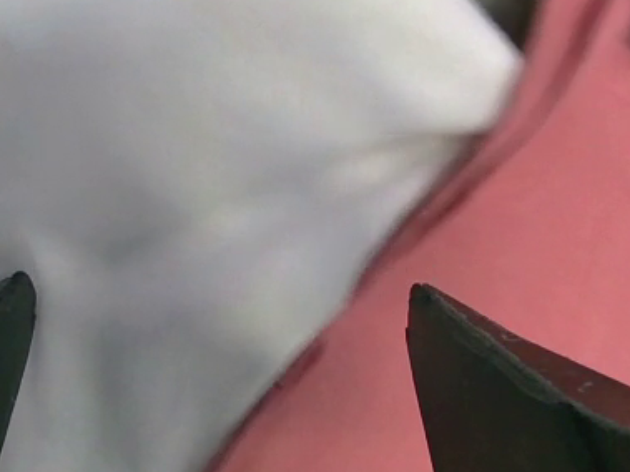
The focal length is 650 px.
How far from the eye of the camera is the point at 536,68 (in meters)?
0.157

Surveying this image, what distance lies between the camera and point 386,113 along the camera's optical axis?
14.7cm

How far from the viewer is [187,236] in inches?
5.64

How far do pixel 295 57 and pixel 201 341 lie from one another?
6.7 cm

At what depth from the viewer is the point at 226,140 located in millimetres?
137

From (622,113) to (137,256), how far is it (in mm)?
164

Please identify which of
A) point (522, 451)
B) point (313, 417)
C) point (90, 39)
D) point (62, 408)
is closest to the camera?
point (522, 451)

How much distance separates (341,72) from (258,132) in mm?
22

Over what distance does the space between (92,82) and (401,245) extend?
0.264 feet

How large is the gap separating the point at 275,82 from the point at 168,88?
2.3 cm

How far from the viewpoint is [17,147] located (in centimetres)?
12.3

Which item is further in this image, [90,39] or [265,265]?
[265,265]

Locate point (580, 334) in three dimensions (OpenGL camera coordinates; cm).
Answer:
(9.6, -3.6, -24.9)

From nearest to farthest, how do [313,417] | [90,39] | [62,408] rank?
1. [90,39]
2. [62,408]
3. [313,417]

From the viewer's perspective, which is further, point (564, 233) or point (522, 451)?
point (564, 233)

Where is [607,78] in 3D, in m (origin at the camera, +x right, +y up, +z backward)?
(0.090, 0.049, -0.211)

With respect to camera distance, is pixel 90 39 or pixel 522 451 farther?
pixel 90 39

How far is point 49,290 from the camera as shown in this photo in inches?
5.43

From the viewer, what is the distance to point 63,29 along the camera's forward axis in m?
0.117

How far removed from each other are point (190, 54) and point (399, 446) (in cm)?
16.1

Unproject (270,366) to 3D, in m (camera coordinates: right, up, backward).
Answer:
(-0.011, -0.031, -0.155)

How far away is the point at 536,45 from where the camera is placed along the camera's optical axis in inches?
6.18

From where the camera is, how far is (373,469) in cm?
23.2
